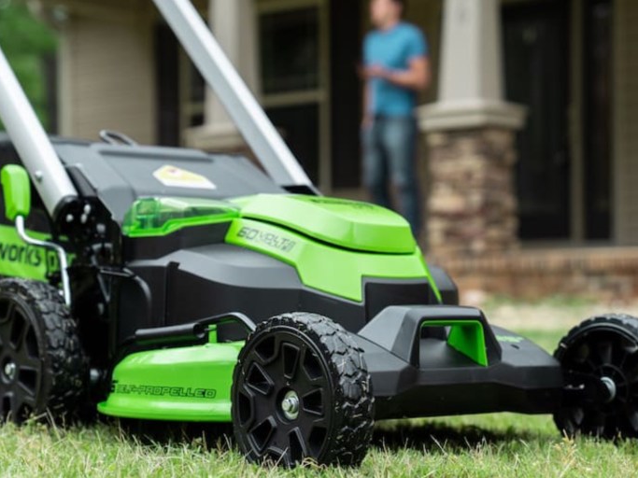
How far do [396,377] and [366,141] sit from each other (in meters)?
6.27

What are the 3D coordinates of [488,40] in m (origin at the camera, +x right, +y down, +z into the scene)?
(1.22, -1.44, 9.55)

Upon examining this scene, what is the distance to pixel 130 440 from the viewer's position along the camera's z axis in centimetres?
364

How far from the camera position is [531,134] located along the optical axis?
38.5ft

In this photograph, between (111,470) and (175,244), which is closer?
(111,470)

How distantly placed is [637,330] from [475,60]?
6.10 meters

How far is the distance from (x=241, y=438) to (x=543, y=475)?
70 cm

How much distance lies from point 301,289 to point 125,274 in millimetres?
595

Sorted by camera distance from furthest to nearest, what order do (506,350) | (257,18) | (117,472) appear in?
(257,18) → (506,350) → (117,472)

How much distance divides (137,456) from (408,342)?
0.71m

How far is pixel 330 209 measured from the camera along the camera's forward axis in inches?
143

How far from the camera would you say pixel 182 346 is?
11.7 ft

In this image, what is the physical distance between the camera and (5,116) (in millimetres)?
4146

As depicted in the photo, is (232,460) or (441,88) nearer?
(232,460)

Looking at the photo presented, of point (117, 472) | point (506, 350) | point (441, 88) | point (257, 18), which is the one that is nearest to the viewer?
point (117, 472)

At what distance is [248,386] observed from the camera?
10.2ft

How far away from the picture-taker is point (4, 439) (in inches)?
137

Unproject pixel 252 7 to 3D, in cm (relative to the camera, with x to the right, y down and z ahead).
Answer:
(-56, -196, 1111)

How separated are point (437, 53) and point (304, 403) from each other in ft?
31.6

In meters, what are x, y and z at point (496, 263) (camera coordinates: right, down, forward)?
(1.26, 0.18, 9.34)

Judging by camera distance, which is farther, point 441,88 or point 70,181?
point 441,88

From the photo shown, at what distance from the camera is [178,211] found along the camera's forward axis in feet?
12.3

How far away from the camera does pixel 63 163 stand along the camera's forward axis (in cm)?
417
